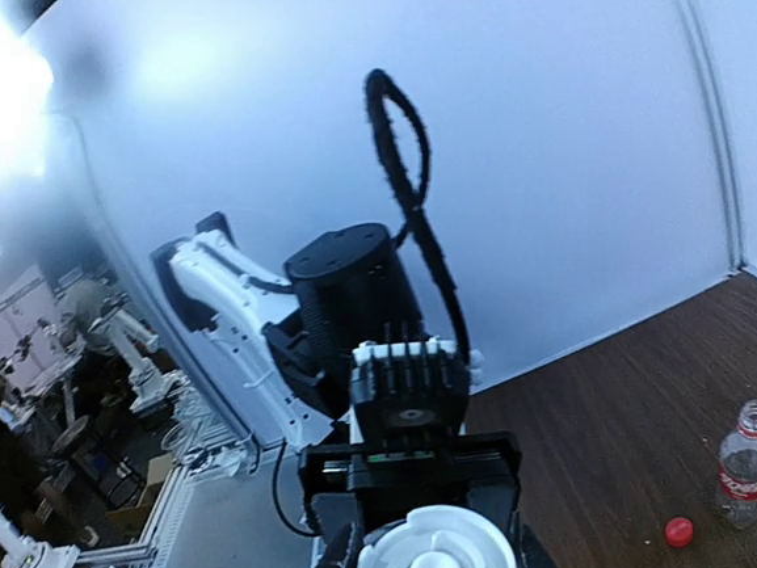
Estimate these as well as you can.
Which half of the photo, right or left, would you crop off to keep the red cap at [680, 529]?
left
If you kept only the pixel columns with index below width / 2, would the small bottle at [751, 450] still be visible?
no
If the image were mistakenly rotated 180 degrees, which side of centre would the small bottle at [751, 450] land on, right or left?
left
